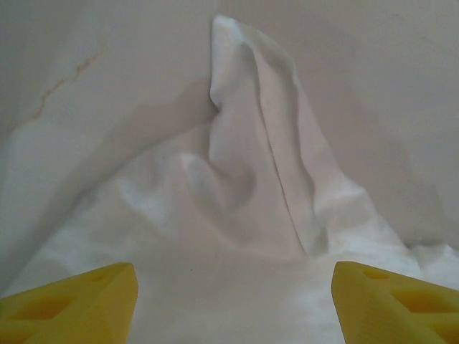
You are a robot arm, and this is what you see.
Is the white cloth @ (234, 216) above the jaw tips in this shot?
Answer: yep
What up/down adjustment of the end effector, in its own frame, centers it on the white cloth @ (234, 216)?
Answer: down by 3.0 centimetres
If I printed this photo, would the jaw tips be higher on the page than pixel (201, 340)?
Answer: yep
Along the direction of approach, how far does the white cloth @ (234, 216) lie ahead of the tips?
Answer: 7.7 centimetres
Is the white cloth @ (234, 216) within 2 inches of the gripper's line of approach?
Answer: yep
